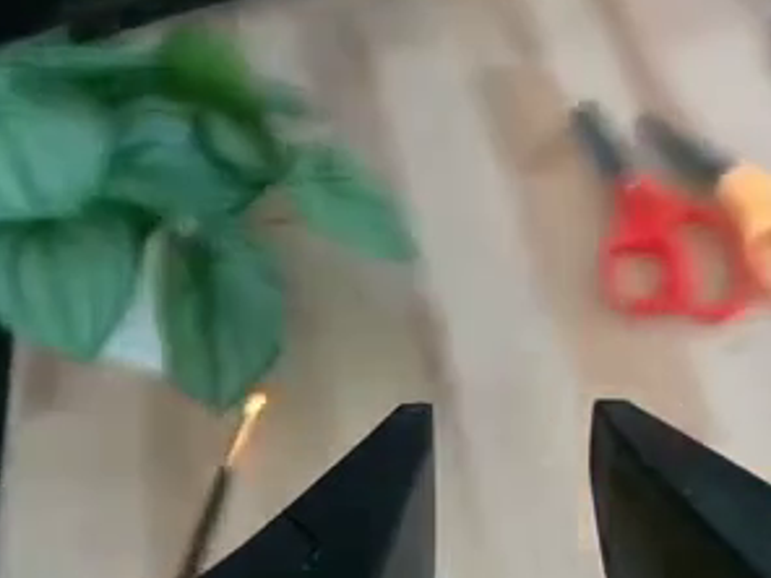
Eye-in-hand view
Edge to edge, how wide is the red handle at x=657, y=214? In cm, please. 5.8 cm
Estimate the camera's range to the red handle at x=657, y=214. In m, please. 0.344 m
